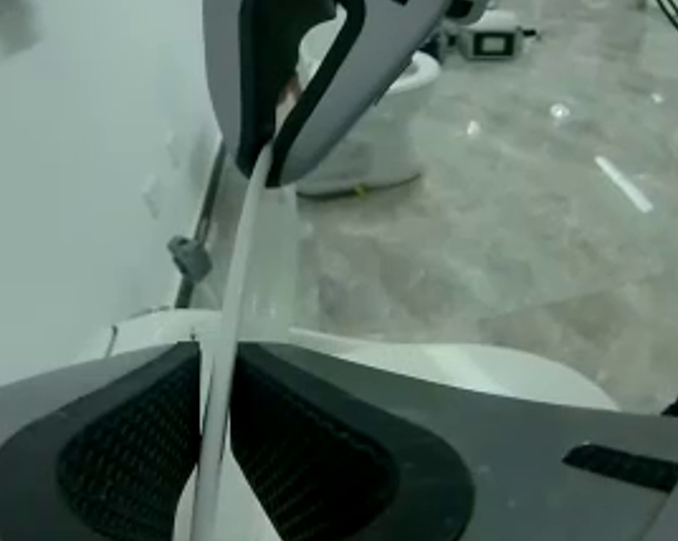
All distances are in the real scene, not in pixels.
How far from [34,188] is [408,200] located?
1157mm

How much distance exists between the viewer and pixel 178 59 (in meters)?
1.193

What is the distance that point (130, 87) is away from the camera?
0.835 m

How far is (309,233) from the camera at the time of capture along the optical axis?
1.309 meters

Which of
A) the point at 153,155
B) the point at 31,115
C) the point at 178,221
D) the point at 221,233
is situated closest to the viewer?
the point at 31,115

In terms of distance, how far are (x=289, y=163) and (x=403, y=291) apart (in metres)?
0.997

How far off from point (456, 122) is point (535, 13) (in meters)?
1.894

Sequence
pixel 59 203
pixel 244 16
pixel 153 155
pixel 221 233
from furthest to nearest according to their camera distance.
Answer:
pixel 221 233 > pixel 153 155 > pixel 59 203 > pixel 244 16

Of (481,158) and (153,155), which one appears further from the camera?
(481,158)

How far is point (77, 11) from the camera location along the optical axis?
0.575m

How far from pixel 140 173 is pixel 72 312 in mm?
445

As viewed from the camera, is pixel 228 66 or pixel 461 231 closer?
pixel 228 66

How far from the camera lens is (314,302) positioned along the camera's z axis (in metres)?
1.130

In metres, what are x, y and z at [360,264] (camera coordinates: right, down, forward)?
(0.064, -0.018, 1.205)

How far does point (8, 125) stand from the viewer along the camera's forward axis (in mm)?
426

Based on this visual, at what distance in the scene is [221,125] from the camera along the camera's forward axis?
149mm

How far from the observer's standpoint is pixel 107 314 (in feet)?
2.412

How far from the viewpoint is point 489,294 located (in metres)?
1.089

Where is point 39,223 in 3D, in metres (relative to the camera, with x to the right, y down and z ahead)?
(-0.502, -0.054, 0.520)

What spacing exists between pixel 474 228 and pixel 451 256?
0.468ft

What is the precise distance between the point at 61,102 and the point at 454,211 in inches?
46.93

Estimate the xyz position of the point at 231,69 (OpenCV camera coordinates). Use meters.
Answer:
(-0.041, -0.083, 0.140)
